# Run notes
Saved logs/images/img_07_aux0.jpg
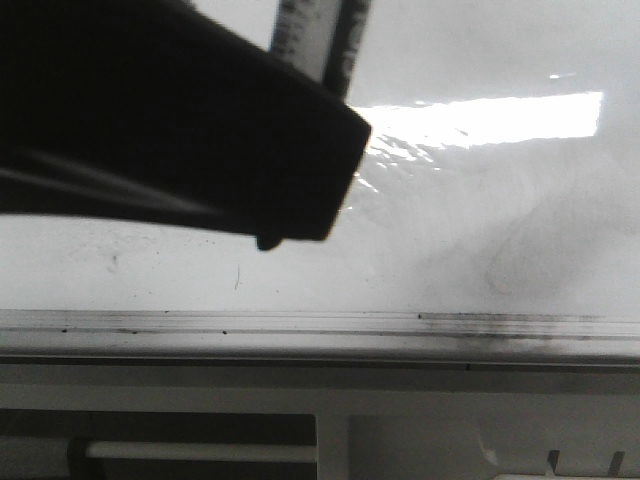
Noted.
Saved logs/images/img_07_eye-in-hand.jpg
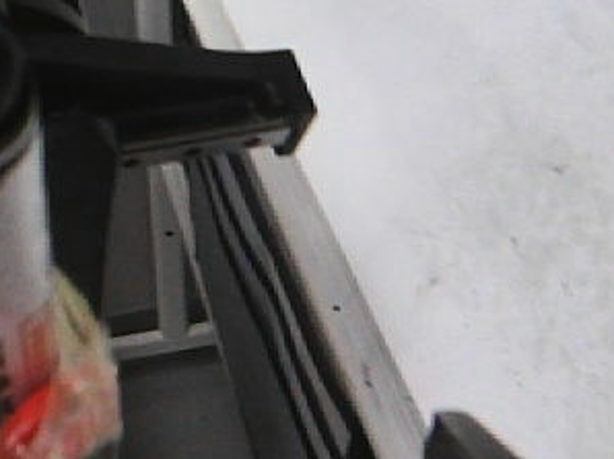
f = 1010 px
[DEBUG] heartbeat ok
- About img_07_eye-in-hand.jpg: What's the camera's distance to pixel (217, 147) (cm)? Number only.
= 20.6
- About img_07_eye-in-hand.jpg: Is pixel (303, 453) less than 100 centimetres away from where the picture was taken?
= Yes
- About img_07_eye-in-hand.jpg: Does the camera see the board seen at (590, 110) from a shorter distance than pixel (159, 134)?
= No
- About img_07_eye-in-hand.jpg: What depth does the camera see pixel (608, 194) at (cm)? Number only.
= 31.1
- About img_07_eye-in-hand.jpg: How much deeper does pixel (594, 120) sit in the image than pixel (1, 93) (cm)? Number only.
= 24.3
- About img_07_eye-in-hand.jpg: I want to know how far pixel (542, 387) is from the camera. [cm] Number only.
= 30.4
